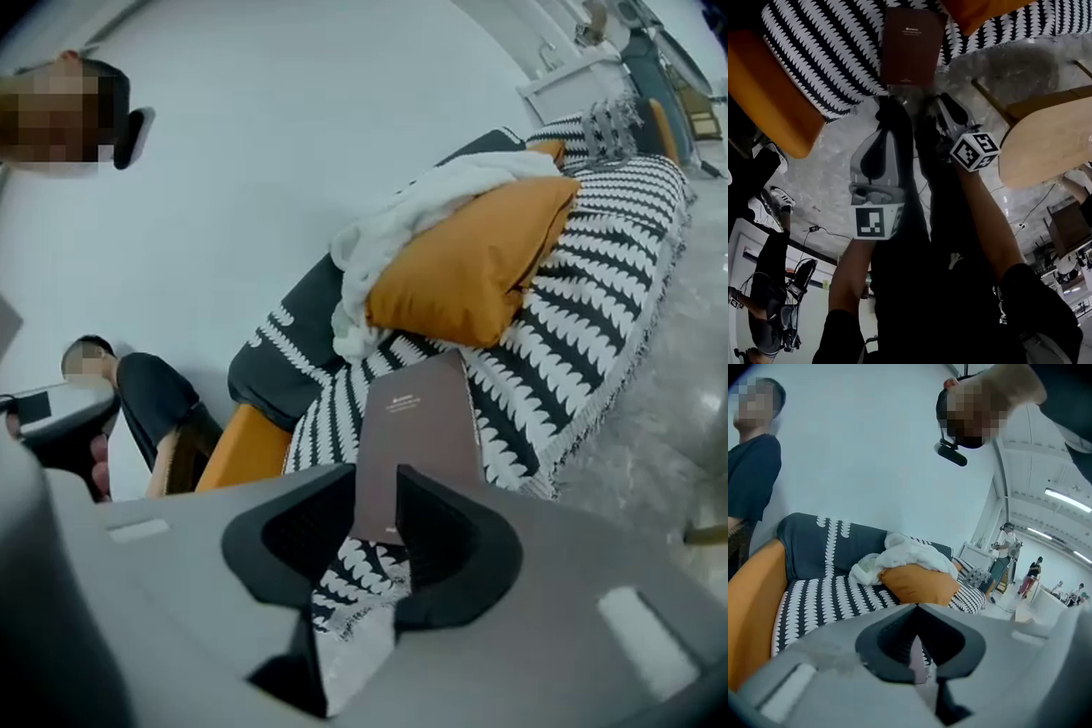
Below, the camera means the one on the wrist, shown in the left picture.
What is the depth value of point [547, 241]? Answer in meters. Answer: Around 0.250 meters.
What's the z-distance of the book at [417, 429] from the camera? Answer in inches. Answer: Around 9.8 inches.
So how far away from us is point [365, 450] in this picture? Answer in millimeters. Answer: Around 278 millimeters.
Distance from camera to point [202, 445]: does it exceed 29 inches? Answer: No.
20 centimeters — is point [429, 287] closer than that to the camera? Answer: No.
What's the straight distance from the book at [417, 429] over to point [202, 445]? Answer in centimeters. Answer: Around 61.2 centimeters.
